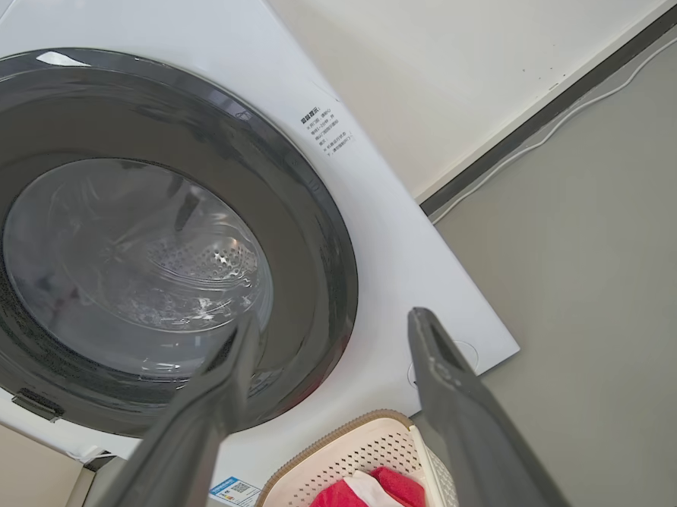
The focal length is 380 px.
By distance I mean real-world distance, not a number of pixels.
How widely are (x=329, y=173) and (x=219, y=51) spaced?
0.142m

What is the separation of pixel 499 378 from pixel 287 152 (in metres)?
0.438

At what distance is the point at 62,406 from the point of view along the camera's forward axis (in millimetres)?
463

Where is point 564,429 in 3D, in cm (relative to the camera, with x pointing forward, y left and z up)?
(44.5, -27.2, -21.2)

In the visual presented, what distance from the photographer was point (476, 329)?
48.7cm

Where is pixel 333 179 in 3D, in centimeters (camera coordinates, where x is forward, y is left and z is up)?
(36.8, 0.4, 7.3)

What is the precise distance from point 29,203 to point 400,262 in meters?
0.398

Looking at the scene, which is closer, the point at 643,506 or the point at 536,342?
the point at 643,506

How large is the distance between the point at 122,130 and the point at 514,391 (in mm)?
558

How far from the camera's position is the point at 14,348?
0.434 m

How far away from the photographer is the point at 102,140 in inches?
12.49

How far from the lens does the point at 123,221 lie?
16.20 inches

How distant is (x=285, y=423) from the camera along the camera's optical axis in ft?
1.795

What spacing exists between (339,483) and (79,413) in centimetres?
36.5

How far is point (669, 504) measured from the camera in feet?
1.122

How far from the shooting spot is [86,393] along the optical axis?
47.0cm

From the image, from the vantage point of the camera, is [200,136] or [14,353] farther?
[14,353]

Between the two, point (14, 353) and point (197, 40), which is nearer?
point (197, 40)

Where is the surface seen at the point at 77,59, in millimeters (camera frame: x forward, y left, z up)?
(279, 204, 153)

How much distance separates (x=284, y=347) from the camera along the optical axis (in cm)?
43.3

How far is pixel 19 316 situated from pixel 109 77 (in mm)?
330
